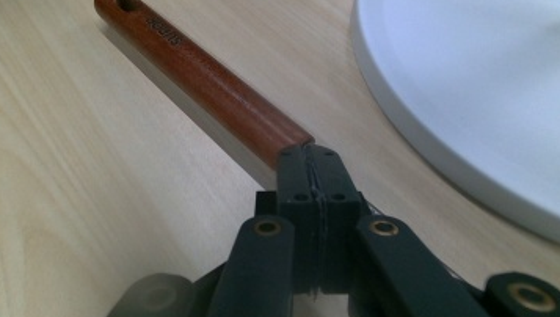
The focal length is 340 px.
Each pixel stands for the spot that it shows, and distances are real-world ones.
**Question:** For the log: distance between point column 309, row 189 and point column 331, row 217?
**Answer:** about 0.9 cm

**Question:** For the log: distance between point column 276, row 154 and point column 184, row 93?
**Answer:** about 6.7 cm

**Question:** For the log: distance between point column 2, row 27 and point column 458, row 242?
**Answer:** about 21.9 cm

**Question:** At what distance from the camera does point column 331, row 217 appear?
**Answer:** about 7.6 cm

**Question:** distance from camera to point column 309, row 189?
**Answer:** about 8.1 cm

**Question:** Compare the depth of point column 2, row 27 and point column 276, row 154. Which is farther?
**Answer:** point column 2, row 27

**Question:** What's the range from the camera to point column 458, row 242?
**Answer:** about 11.4 cm

